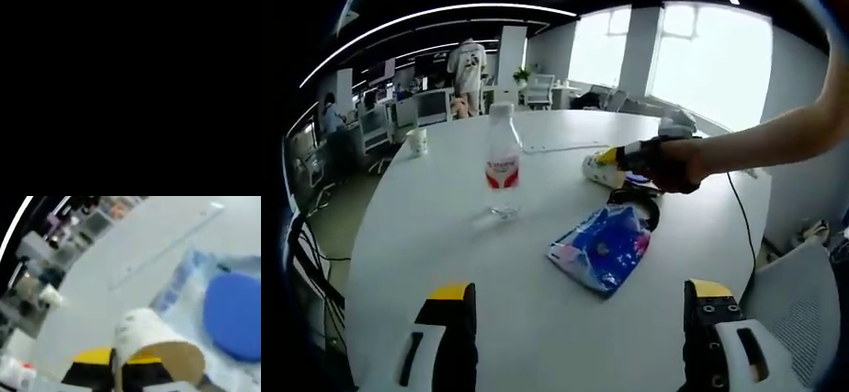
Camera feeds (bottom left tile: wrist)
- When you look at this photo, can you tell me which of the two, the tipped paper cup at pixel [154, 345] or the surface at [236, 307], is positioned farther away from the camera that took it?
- I think the surface at [236, 307].
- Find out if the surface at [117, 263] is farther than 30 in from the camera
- no
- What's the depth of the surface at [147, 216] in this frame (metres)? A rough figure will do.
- Estimated at 0.49 m.
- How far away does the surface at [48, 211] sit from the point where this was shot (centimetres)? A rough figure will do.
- The camera is 412 cm from the surface at [48, 211].
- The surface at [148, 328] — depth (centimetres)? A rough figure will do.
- The depth is 10 cm.
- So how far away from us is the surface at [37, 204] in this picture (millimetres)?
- Close to 3540 mm.
